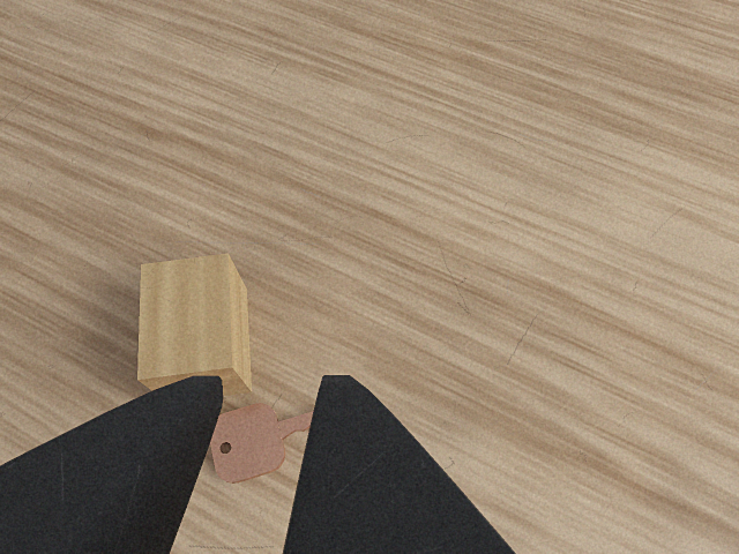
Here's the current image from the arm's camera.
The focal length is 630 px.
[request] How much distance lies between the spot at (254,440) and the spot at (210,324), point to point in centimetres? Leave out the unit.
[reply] 4
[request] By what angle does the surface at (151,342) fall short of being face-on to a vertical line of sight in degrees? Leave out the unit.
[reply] 0
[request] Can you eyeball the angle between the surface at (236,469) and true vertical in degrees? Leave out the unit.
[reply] 90
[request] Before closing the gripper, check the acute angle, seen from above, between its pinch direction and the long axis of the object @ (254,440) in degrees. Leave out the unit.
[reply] 17
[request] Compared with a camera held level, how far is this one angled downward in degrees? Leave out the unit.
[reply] 65
